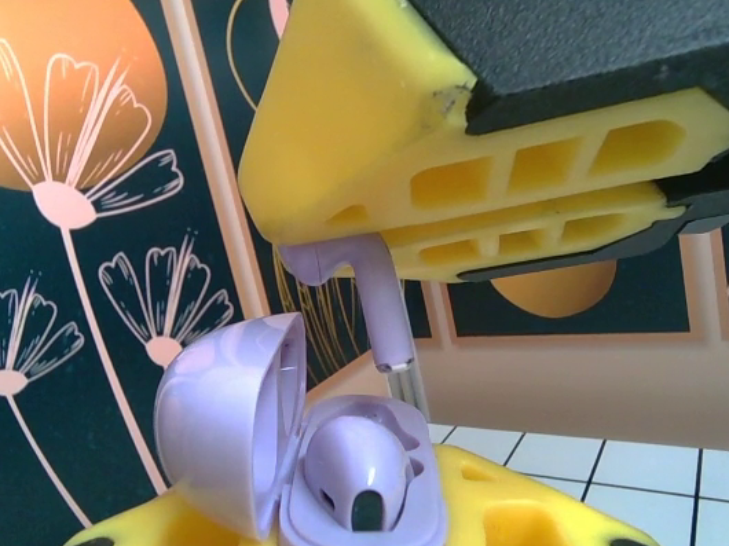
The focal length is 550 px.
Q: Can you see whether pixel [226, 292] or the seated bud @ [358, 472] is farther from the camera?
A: Pixel [226, 292].
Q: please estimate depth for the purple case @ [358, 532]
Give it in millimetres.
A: 68 mm.
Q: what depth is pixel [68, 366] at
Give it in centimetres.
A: 47 cm.
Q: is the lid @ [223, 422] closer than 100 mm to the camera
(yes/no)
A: Yes.
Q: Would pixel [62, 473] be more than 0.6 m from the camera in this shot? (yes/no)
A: No.
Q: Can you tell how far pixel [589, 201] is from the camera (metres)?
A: 0.08 m.
